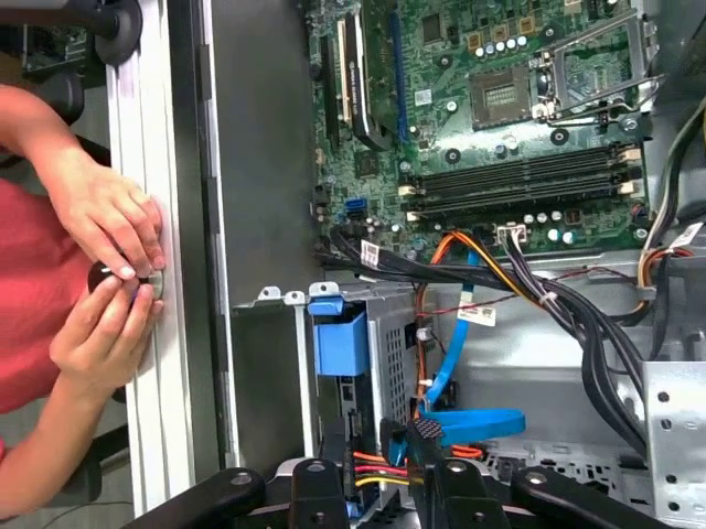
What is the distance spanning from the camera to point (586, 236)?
29.9 cm

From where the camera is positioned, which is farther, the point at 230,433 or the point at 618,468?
the point at 618,468

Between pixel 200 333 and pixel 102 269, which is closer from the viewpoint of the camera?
pixel 200 333

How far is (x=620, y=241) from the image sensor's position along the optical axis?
0.29 m

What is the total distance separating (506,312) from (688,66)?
188mm

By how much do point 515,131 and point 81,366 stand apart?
470 mm

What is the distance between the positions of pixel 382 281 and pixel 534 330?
123 mm

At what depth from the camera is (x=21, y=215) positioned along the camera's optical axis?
2.092ft

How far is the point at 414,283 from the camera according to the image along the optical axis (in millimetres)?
308

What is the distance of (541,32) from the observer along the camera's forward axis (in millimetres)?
311

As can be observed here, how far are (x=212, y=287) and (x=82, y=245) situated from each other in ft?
1.07

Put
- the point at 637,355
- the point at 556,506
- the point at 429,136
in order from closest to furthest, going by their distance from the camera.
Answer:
the point at 556,506 < the point at 637,355 < the point at 429,136

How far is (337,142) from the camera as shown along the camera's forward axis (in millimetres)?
379

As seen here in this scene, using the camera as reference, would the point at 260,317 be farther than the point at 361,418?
Yes

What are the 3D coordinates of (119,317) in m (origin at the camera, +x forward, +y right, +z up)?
(0.448, -0.238, -0.050)

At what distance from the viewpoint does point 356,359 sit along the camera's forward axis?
222mm

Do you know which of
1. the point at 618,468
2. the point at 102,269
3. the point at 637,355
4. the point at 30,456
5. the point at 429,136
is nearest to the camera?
the point at 637,355

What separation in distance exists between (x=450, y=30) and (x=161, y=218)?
14.08 inches

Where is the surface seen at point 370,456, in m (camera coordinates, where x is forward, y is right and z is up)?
(0.218, 0.010, -0.093)

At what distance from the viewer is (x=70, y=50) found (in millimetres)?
1740

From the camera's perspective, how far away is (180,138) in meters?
0.25

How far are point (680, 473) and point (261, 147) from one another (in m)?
0.28

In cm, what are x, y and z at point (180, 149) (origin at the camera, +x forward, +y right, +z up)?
(24.7, -9.6, 6.8)
